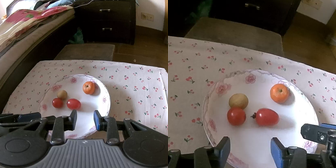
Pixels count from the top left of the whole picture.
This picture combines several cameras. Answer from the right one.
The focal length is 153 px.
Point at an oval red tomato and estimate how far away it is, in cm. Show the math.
Pixel: (267, 117)
Opposite edges: (259, 109), (273, 125)
Size in the image = sqrt((273 - 259)^2 + (125 - 109)^2) = 21 px
Actual size ≈ 3.3 cm
Depth = focal length * actual size / size in the image = 153 * 3.3 / 21 = 24.0 cm
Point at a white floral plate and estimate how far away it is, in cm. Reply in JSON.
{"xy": [303, 108], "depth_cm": 26.5}
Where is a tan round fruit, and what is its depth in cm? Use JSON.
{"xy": [238, 101], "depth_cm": 23.3}
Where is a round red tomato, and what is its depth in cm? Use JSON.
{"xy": [236, 116], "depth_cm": 21.7}
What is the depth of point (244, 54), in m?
0.34
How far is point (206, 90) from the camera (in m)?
0.26
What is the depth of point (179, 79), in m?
0.26
